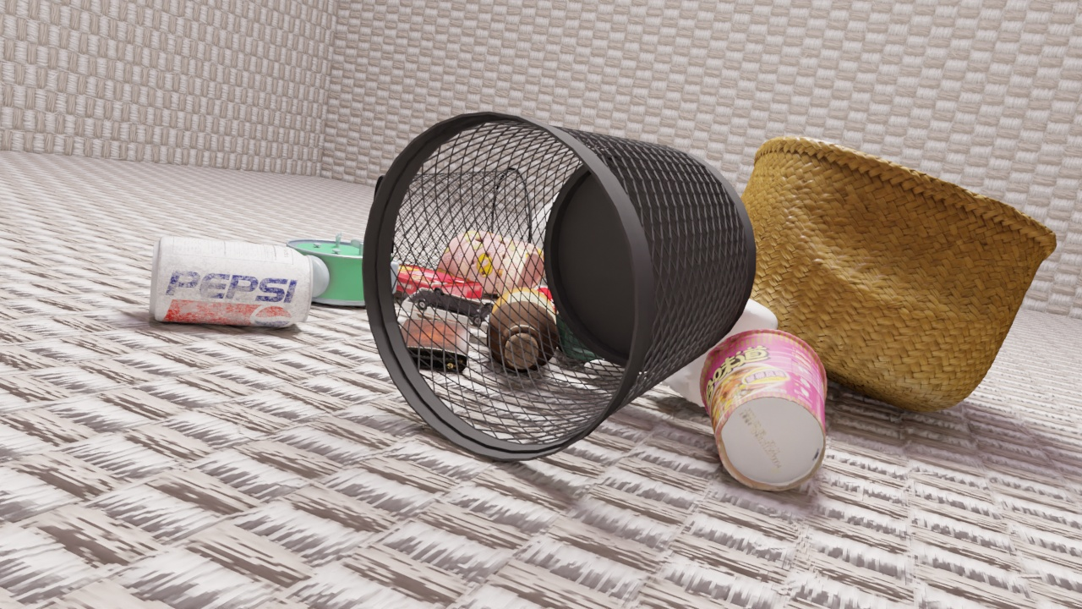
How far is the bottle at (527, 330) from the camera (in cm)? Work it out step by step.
Edges: (522, 287), (522, 372)
Physical size: about 8.1 cm
Size in pixels = 372 - 287 = 85 px
Focal length: about 780 px
Distance = focal length * physical size / size in pixels = 780 * 8.1 / 85 = 74.3 cm
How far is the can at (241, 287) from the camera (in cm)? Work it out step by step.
Edges: (151, 276), (313, 286)
Physical size: about 15.2 cm
Size in pixels = sqrt((313 - 151)^2 + (286 - 276)^2) = 162 px
Distance = focal length * physical size / size in pixels = 780 * 15.2 / 162 = 73.2 cm
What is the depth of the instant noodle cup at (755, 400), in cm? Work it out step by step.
Edges: (763, 330), (763, 490)
Physical size: about 11.7 cm
Size in pixels = 490 - 330 = 160 px
Distance = focal length * physical size / size in pixels = 780 * 11.7 / 160 = 57.0 cm
